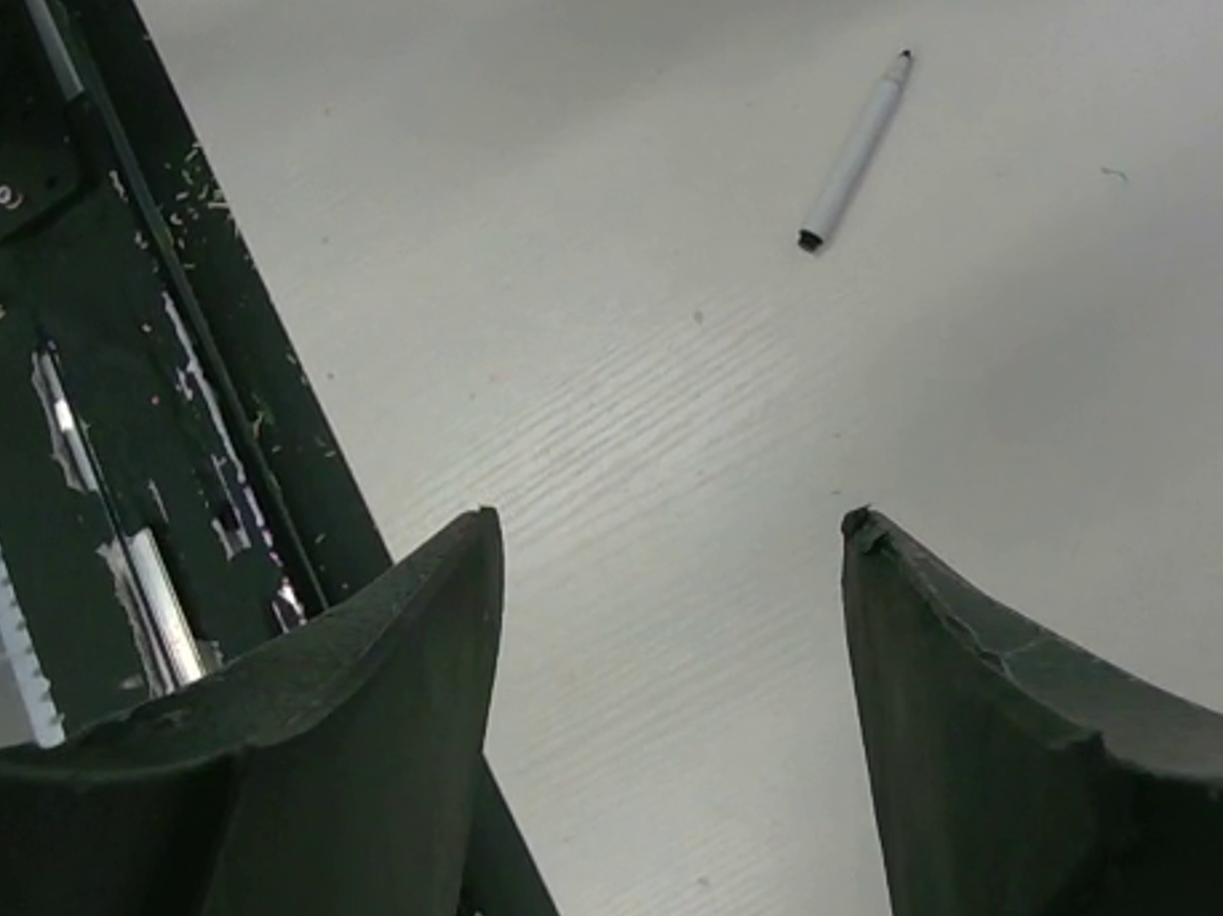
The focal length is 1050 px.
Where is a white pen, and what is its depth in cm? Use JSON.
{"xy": [877, 116], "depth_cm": 39.2}
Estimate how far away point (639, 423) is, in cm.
39.4
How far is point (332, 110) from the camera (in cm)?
45.2
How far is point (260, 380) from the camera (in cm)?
43.9
